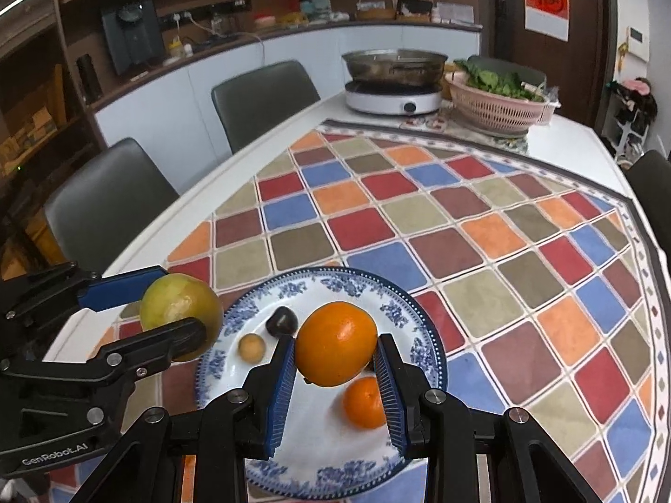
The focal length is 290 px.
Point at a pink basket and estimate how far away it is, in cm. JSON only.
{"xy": [492, 111], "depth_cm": 44.4}
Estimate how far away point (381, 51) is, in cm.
62.9
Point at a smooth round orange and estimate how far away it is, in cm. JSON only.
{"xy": [337, 340], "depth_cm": 10.6}
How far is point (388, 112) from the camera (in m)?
0.570
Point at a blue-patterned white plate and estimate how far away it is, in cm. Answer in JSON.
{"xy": [324, 458], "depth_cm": 18.1}
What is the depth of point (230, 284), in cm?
31.4
